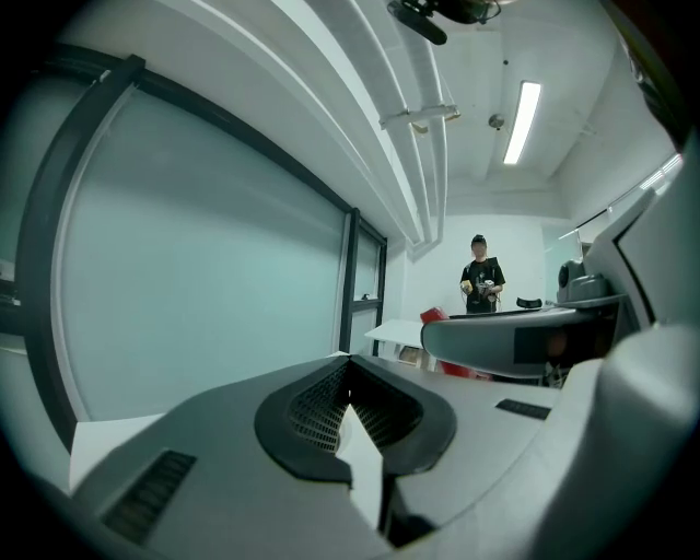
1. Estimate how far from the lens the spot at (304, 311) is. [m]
about 1.06 m
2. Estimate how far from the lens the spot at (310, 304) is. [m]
about 1.10 m
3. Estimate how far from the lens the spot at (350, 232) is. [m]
about 1.41 m
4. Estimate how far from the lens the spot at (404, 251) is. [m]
about 2.10 m
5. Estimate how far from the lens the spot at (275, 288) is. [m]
about 0.85 m
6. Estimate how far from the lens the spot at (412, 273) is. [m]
about 2.95 m
